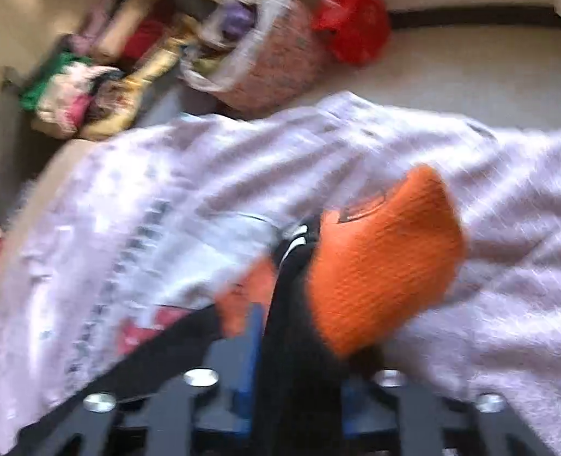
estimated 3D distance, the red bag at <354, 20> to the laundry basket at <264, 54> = 36.8 centimetres
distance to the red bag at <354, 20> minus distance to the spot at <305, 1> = -18.1 centimetres
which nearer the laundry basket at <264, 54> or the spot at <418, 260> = the spot at <418, 260>
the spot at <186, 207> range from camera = 21.6 centimetres
